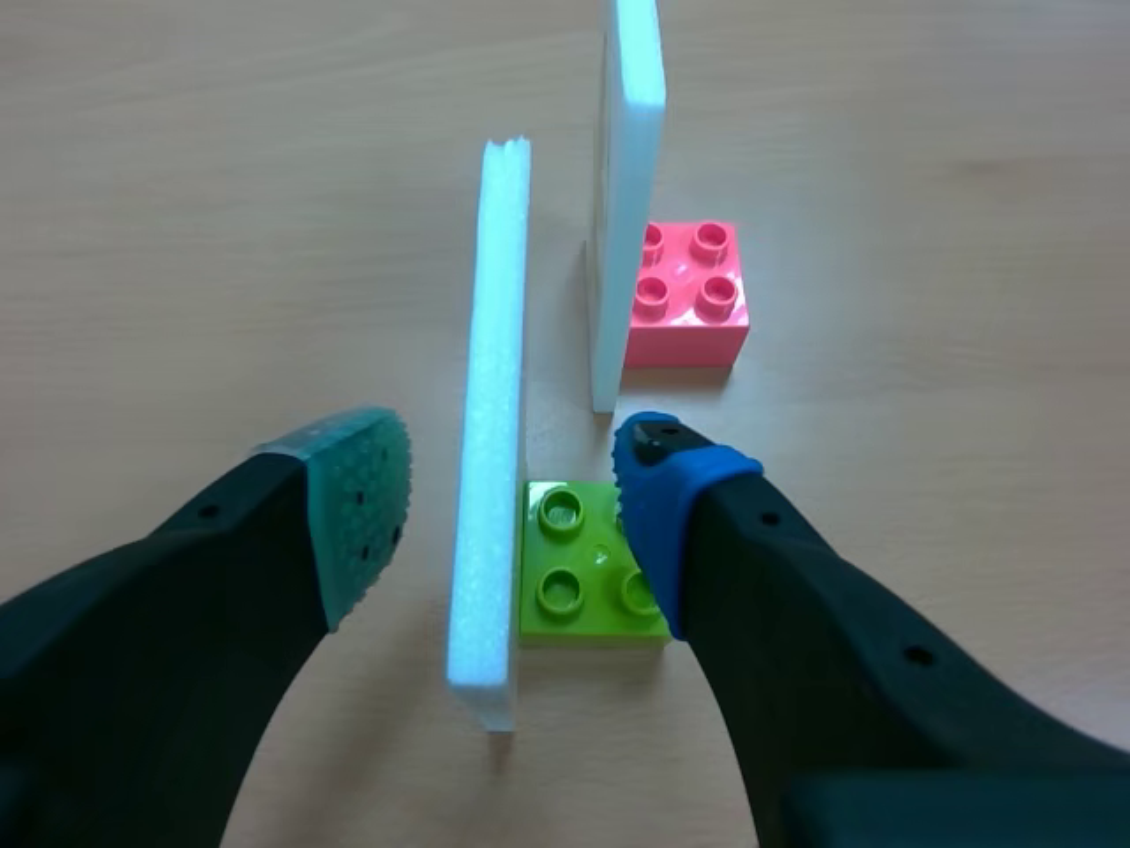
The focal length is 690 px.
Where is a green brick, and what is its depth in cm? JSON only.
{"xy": [587, 596], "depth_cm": 14.2}
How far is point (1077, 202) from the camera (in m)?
0.214
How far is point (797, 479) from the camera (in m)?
0.172
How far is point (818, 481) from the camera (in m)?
0.172
